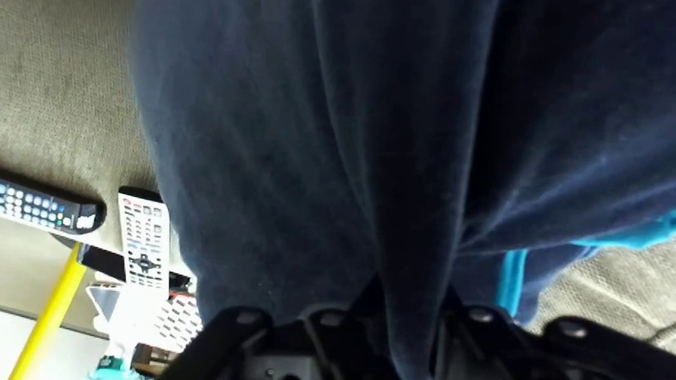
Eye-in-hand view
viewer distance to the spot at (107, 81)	21.6 in.
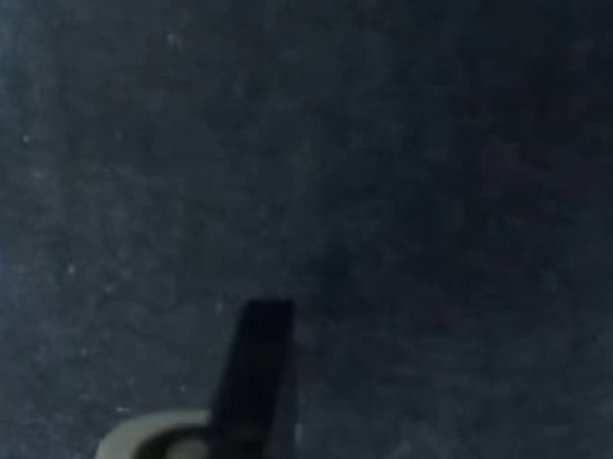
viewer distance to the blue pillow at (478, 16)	6.0 in.
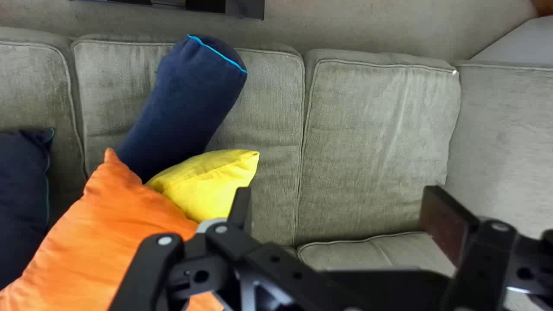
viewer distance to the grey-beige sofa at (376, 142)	38.9 in.
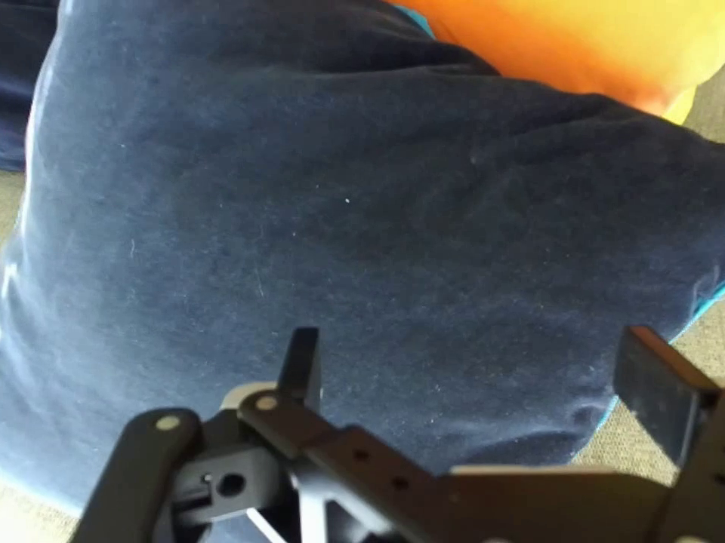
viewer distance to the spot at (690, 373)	5.1 in.
